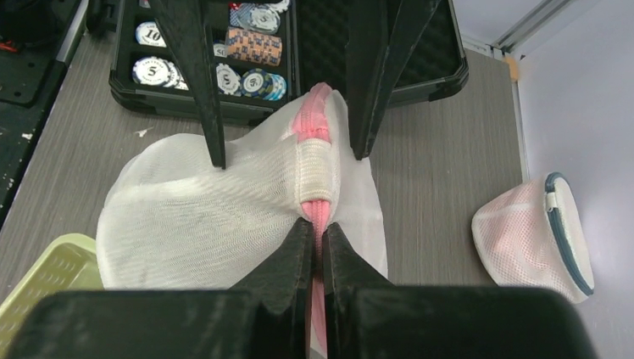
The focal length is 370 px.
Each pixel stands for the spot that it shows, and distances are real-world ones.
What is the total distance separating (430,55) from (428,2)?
330mm

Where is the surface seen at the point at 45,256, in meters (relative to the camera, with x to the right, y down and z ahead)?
(-0.229, 0.065, 0.310)

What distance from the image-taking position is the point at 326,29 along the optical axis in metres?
0.516

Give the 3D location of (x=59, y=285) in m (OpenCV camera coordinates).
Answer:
(-0.251, 0.103, 0.358)

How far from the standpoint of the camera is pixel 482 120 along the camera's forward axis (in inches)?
25.62

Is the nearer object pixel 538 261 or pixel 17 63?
pixel 17 63

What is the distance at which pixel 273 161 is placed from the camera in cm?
15.2

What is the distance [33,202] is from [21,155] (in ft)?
0.181

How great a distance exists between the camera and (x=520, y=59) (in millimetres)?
737

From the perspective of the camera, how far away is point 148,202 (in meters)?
0.184

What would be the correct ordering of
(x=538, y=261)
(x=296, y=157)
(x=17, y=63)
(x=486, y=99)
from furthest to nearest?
(x=486, y=99), (x=538, y=261), (x=17, y=63), (x=296, y=157)

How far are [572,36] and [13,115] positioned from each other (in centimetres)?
83.6

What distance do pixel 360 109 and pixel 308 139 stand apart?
0.140ft

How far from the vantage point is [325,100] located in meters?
0.151

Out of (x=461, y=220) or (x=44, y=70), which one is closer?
(x=44, y=70)

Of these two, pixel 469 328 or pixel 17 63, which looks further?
pixel 17 63

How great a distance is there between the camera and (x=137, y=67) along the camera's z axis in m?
0.427

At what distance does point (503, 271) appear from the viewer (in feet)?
1.602

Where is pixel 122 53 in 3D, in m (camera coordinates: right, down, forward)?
(-0.221, -0.143, 0.421)

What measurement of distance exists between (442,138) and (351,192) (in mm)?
502

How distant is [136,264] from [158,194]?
35 millimetres

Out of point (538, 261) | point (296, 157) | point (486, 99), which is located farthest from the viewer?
point (486, 99)

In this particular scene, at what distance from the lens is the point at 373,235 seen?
0.521ft
